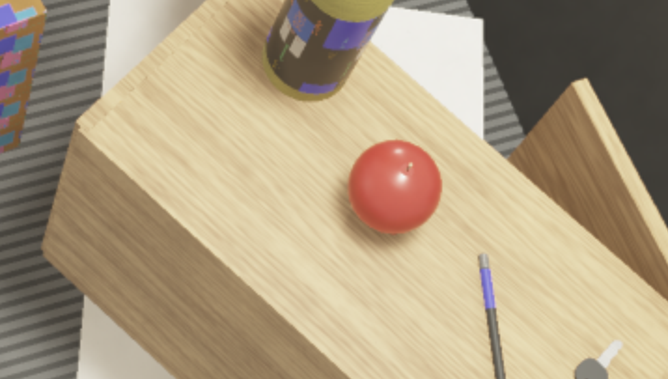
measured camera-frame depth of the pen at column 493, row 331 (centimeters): 131
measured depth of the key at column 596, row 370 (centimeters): 133
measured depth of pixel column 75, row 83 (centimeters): 162
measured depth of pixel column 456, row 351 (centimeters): 131
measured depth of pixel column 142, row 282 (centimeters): 143
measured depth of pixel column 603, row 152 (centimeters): 141
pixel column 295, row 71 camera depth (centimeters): 132
